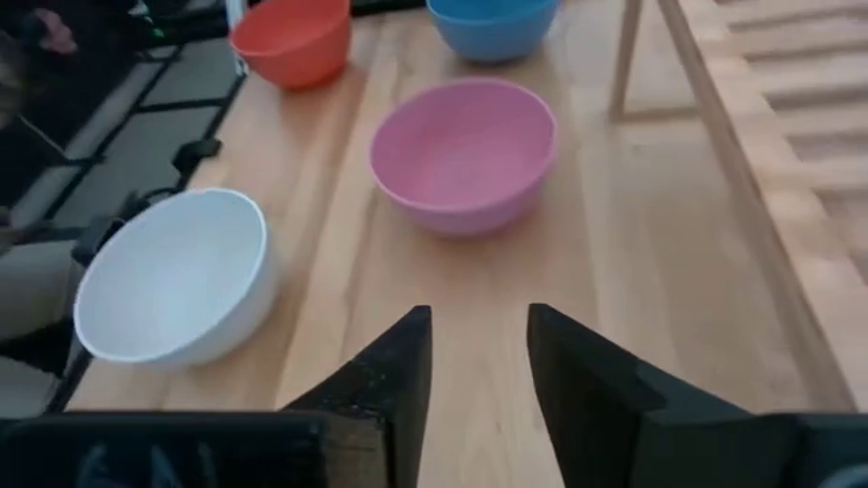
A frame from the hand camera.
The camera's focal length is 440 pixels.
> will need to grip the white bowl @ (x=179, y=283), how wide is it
approximately 0.149 metres
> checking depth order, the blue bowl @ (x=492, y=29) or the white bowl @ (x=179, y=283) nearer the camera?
the white bowl
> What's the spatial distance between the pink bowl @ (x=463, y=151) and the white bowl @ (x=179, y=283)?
approximately 0.278 metres
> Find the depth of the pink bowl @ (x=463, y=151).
approximately 0.411 metres
